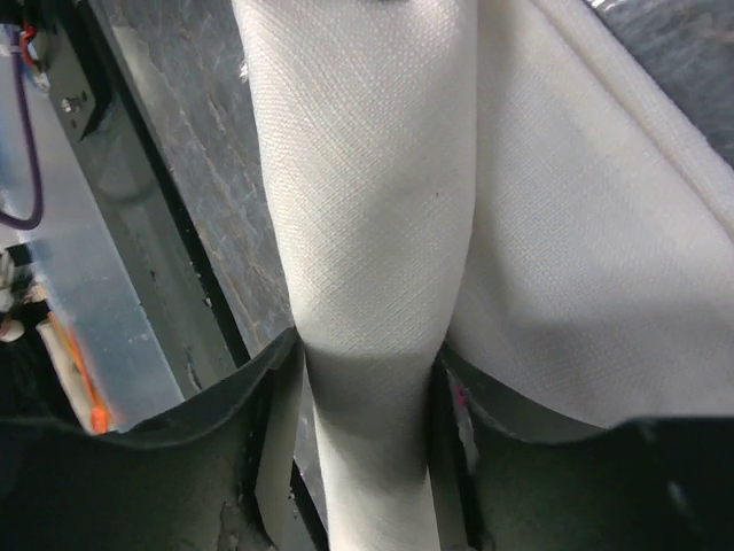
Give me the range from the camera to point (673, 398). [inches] 4.1 inches
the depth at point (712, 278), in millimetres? 90 millimetres
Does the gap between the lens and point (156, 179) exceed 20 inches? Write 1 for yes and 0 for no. 0
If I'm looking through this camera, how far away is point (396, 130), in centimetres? 9.8 centimetres
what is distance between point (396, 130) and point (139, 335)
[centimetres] 36.7 centimetres
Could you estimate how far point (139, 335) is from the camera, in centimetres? 39.1 centimetres
